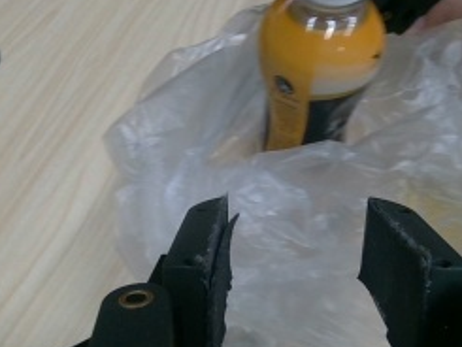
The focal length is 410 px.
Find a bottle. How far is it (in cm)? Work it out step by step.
Location: (321, 31)
Endpoints: (260, 66), (379, 60)
Span in the image = sqrt((379 - 260)**2 + (66 - 60)**2) = 119 px
Real span ~ 5.4 cm
Distance from the camera = focal length * real span / span in the image = 410 * 5.4 / 119 = 18.6 cm
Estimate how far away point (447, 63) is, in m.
0.30
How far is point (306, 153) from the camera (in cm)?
22.3
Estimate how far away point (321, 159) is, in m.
0.23
